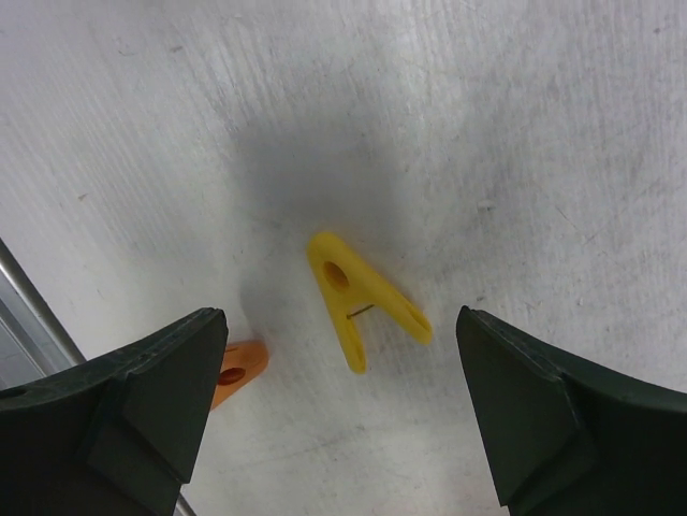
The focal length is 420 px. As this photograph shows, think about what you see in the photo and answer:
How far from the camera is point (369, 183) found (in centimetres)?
14.9

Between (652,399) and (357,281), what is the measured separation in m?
0.100

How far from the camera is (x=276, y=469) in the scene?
8.35 inches

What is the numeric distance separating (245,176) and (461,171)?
0.076m

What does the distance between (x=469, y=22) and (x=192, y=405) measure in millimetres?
141

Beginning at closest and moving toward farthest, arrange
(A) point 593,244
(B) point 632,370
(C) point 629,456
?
(C) point 629,456
(A) point 593,244
(B) point 632,370

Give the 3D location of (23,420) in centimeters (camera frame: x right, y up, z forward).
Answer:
(-4.6, -2.4, 6.0)

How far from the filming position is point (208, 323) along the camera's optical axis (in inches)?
5.14

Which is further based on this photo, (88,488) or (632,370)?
(632,370)

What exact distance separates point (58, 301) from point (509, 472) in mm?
181

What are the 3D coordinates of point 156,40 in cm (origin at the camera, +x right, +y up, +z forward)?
(-5.9, 6.9, 13.4)

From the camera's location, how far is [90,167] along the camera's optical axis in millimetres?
152

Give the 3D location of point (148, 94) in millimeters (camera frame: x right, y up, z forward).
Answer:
(-65, 54, 140)

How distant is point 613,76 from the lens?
13.1 centimetres

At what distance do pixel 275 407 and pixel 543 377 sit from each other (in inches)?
5.47

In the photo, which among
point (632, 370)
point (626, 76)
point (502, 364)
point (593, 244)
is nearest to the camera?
point (502, 364)

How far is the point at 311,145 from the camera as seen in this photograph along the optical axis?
145mm

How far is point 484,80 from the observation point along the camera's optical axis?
0.437ft

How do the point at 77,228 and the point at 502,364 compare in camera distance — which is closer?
the point at 502,364

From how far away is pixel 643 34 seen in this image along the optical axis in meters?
0.126

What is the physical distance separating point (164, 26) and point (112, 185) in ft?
0.194

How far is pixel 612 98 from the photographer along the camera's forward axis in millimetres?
133

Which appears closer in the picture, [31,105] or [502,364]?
[502,364]
